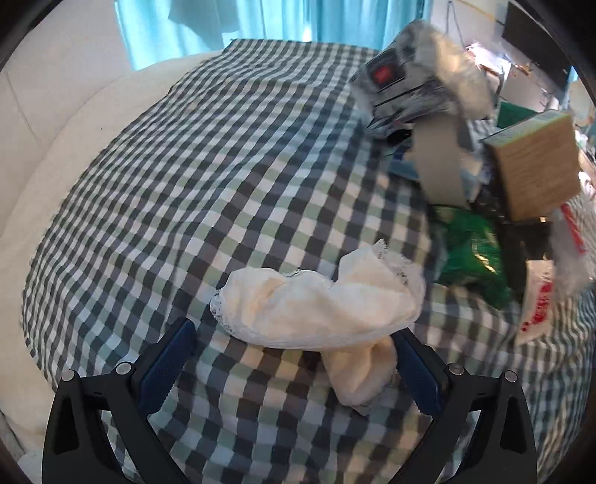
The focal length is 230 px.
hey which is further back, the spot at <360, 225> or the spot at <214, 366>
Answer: The spot at <360, 225>
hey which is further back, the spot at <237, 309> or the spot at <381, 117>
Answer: The spot at <381, 117>
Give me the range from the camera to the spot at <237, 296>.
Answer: 9.0 centimeters
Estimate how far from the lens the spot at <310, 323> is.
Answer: 7.9 centimeters
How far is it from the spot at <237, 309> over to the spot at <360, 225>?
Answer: 8.8 centimeters
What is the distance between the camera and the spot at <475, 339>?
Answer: 9.4 centimeters
